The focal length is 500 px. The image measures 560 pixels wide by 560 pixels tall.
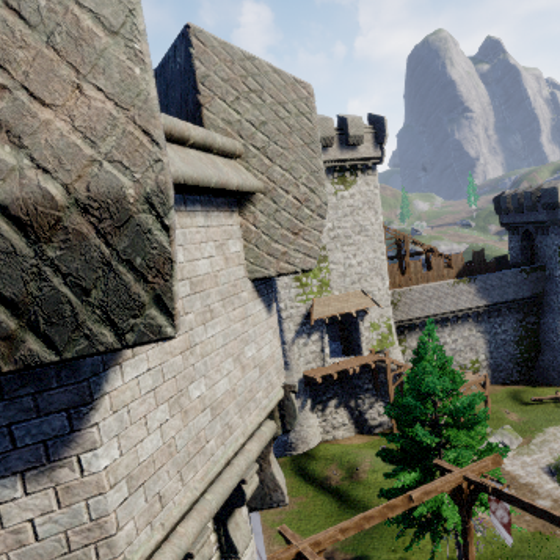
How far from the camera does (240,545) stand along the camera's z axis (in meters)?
4.60

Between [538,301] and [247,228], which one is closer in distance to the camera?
[247,228]

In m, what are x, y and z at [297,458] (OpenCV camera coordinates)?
(1.19, 12.44, 33.85)

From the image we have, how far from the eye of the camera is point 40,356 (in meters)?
1.94

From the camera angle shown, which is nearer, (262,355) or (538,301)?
(262,355)

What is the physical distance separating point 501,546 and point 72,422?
2582 cm

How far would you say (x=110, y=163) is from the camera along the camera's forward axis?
1.84 metres

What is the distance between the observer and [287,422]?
5373mm

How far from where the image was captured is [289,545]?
44.9ft

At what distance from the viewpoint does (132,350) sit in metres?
2.89

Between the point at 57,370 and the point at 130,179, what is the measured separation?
1.11 meters

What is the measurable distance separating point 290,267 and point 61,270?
324cm

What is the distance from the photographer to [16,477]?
2309 mm

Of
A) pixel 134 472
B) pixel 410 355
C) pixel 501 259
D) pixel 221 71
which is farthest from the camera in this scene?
pixel 501 259

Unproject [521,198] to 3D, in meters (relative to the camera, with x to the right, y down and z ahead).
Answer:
(21.96, -7.24, 46.56)

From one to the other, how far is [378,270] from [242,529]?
114 feet

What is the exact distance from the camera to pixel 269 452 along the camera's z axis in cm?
538

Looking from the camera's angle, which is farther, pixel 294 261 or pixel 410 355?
pixel 410 355

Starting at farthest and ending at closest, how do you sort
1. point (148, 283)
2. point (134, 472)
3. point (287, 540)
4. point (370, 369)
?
point (370, 369) > point (287, 540) > point (134, 472) > point (148, 283)

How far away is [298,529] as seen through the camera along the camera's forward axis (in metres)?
26.7

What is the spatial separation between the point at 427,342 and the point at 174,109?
16411 mm

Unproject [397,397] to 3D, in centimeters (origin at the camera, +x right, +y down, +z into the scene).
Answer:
(478, 483, 2011)

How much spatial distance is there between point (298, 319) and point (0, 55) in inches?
1329
